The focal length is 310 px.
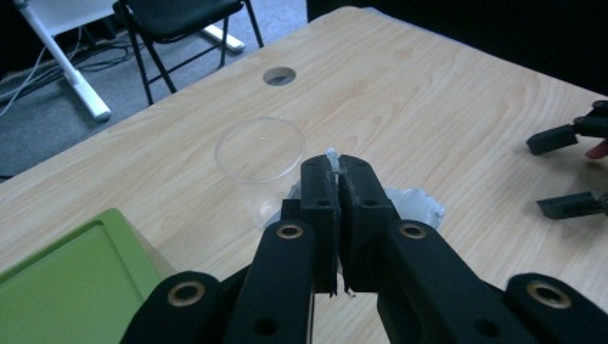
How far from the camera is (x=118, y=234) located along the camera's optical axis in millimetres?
161

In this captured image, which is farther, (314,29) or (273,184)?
(314,29)

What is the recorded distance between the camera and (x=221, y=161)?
247 millimetres

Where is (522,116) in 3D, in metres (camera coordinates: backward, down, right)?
(-0.380, -0.068, 0.269)

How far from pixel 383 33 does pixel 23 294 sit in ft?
1.80

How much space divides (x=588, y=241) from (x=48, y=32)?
1942mm

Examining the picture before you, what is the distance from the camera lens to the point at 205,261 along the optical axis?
0.29 m

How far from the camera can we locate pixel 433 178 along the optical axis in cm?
33.1

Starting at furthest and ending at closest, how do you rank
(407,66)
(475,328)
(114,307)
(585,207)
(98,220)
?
(407,66)
(585,207)
(98,220)
(114,307)
(475,328)

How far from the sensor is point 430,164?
34.3 cm

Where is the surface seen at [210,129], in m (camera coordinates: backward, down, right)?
(-0.402, -0.055, -0.122)

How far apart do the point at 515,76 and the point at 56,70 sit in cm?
211.7

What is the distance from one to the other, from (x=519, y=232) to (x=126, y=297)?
31.5 centimetres

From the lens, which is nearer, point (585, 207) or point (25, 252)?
point (585, 207)

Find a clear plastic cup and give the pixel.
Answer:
(258,152)

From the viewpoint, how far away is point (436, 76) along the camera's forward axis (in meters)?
0.44

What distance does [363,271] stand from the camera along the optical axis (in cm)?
8.2

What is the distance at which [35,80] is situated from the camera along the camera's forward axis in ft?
5.44
